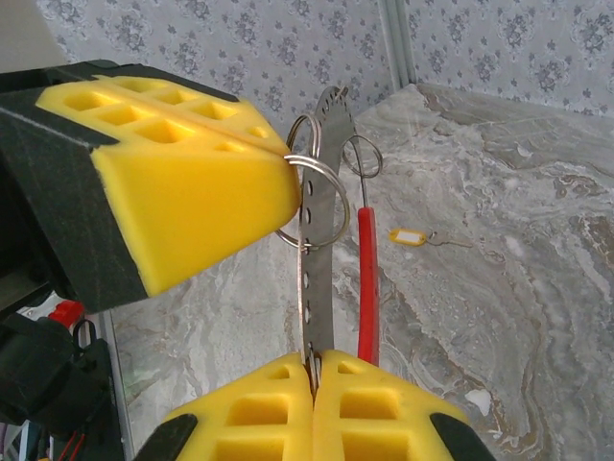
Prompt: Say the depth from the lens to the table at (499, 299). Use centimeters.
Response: The camera is 37 cm from the table at (499, 299).

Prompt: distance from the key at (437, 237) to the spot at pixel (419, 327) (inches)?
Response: Just about 5 in.

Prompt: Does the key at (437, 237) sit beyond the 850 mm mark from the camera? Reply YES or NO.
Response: NO

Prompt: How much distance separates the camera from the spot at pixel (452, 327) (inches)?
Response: Maybe 14 in.

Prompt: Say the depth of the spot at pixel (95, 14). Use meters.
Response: Around 0.53 m.

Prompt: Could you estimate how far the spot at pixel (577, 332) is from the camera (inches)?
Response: 13 in, roughly.

